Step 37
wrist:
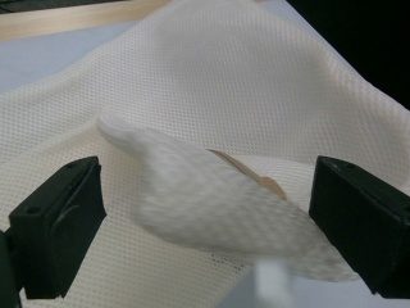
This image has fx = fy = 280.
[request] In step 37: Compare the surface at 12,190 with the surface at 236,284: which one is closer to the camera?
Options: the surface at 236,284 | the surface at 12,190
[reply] the surface at 12,190
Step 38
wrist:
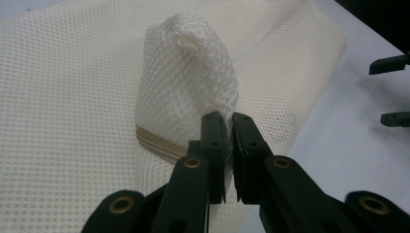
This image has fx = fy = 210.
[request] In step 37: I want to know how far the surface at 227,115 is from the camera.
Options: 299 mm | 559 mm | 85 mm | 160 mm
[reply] 299 mm
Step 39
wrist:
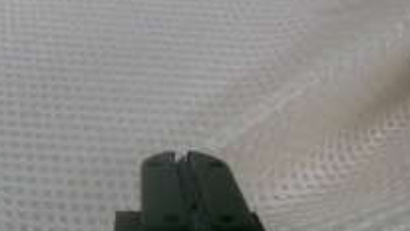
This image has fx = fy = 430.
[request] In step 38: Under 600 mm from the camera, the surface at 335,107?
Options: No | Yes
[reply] Yes
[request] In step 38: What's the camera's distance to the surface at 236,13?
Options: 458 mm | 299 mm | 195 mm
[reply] 299 mm
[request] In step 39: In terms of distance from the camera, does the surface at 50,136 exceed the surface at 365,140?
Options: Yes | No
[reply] No
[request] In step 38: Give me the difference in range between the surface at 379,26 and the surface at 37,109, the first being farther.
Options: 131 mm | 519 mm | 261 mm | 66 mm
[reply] 261 mm
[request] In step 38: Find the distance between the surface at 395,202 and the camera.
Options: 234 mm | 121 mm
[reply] 234 mm
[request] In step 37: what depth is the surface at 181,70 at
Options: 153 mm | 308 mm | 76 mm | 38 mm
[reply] 308 mm
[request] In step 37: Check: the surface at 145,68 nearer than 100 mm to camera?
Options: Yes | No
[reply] No
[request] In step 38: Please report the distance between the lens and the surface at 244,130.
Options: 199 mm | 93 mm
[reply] 93 mm
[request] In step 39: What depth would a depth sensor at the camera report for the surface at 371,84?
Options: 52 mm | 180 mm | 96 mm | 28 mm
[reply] 180 mm
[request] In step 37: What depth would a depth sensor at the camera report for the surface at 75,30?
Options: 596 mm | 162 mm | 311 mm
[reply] 311 mm
